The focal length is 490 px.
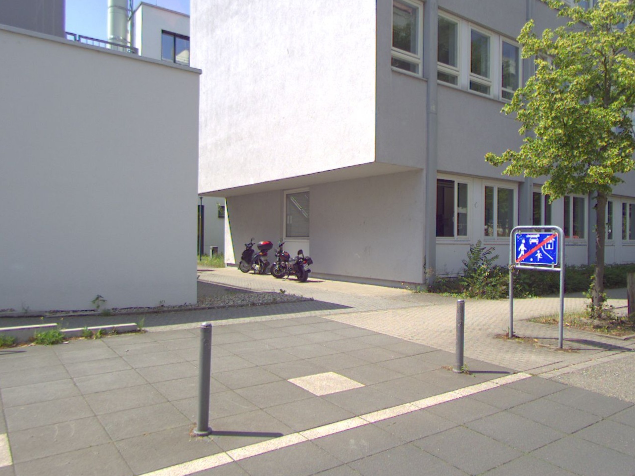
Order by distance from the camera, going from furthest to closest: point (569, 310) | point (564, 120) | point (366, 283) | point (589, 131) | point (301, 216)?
point (301, 216) → point (366, 283) → point (569, 310) → point (564, 120) → point (589, 131)

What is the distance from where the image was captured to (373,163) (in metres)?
12.4

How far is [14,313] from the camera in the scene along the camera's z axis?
7275mm

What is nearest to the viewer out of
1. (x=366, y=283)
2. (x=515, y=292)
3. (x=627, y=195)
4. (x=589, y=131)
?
(x=589, y=131)

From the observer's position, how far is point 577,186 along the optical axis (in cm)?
779

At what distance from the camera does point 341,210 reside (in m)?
15.4

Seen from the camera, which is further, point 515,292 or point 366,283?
point 366,283

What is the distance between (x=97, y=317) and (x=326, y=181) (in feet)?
31.7

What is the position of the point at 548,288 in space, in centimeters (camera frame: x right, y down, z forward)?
(616, 130, 1304)

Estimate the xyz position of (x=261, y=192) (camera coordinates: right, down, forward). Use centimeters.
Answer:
(-225, -175, 1956)

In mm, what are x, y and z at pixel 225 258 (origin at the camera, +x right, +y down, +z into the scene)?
(-4188, 897, 22241)

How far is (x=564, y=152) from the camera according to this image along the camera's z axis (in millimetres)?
7427

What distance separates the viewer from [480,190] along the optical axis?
48.1 ft

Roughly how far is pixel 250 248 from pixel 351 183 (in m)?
5.89

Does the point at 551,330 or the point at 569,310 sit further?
the point at 569,310

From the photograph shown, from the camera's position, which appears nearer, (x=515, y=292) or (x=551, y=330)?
(x=551, y=330)

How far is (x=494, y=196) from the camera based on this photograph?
16.0 m

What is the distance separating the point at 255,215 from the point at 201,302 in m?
10.9

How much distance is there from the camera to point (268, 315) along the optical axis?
8.27 m

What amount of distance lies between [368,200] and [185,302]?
6869mm

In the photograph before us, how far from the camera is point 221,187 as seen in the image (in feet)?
62.6

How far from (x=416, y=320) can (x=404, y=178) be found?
19.8 ft

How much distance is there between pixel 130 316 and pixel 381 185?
8.21 meters
